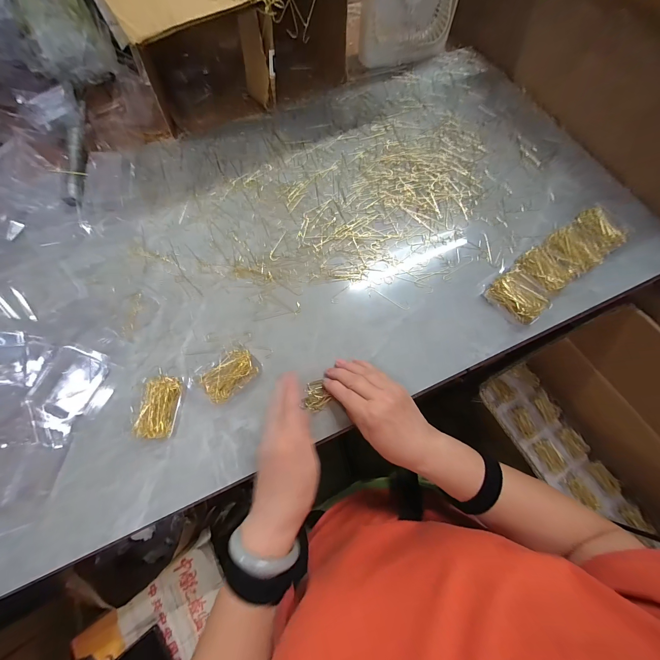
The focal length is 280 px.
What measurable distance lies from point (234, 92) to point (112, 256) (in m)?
0.42

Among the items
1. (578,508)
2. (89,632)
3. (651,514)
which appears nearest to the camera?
(578,508)

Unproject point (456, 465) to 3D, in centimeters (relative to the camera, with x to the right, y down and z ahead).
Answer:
(13.5, 14.5, 30.5)

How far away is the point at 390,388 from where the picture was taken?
333mm

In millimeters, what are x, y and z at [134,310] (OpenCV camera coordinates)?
(-283, -28, 410)

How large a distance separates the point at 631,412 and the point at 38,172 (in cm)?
117.4

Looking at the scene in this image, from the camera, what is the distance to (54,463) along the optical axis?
0.34 metres

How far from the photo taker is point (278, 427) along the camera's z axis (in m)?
0.30

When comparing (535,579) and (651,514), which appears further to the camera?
(651,514)

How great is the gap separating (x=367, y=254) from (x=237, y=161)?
0.30 meters

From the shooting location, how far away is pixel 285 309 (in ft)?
1.34

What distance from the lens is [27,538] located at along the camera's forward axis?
317 millimetres

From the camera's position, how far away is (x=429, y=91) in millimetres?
580

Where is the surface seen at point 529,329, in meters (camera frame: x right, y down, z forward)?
(0.270, -0.001, 0.383)

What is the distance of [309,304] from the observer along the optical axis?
0.41 metres

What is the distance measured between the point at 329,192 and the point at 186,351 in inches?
13.46

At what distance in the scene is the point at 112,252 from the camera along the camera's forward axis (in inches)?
17.29

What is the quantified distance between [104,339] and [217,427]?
20.5 cm

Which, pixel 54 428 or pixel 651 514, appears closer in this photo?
pixel 54 428

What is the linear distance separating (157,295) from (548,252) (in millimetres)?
587

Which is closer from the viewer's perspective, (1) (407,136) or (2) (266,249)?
(2) (266,249)

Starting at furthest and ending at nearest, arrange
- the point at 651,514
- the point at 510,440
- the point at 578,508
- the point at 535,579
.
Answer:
the point at 651,514, the point at 510,440, the point at 578,508, the point at 535,579

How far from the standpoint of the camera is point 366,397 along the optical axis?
0.32 metres
